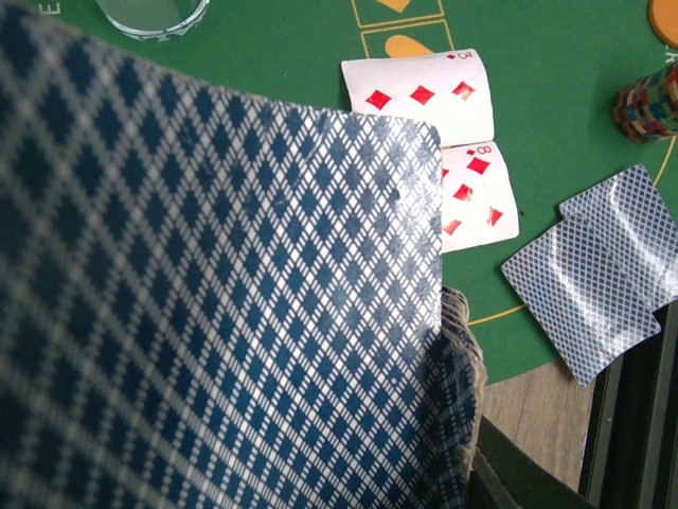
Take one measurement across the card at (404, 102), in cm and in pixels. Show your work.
True size ≈ 8.4 cm
Edge pixels: (352, 107), (489, 94)
Size in pixels = √((489 − 352)² + (107 − 94)²) = 138 px
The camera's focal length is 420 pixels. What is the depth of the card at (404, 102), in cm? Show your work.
Distance from the camera = focal length × true size ÷ size in pixels = 420 × 8.4 ÷ 138 = 25.6 cm
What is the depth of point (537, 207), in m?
0.25
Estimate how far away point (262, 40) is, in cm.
24.0
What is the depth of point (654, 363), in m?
0.25
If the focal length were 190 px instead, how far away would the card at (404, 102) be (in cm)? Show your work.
Distance from the camera = focal length × true size ÷ size in pixels = 190 × 8.4 ÷ 138 = 11.6 cm
